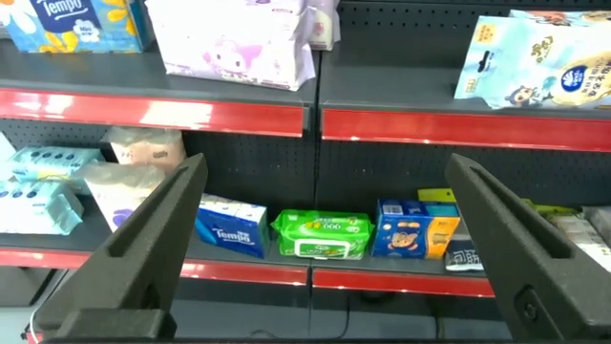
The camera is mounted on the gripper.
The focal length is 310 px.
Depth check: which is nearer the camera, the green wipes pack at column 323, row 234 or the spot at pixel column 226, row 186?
The green wipes pack at column 323, row 234.
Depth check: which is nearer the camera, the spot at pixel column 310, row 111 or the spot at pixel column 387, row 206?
The spot at pixel column 310, row 111.
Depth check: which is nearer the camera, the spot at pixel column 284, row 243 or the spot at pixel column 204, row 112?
The spot at pixel column 204, row 112.
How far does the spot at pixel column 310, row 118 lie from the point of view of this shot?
41 cm.
